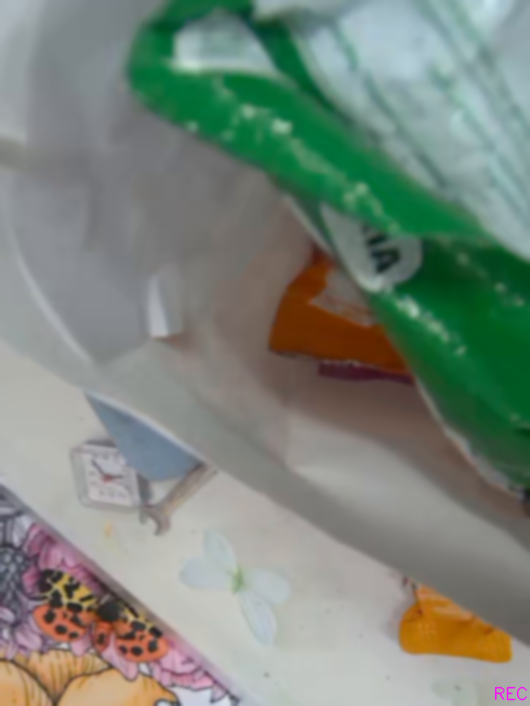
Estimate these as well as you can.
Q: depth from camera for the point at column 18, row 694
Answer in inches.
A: approx. 17.6 inches
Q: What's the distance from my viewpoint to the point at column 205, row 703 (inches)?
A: approx. 19.9 inches
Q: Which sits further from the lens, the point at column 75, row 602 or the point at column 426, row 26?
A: the point at column 75, row 602
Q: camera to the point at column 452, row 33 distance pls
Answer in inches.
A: approx. 3.1 inches
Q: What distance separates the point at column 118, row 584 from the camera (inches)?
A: approx. 22.5 inches
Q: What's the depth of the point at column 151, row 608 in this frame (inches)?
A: approx. 20.9 inches
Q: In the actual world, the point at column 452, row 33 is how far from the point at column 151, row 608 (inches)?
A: approx. 22.0 inches
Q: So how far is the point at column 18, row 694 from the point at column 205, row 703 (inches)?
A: approx. 6.8 inches
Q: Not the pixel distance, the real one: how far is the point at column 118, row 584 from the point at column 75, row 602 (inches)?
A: approx. 1.8 inches
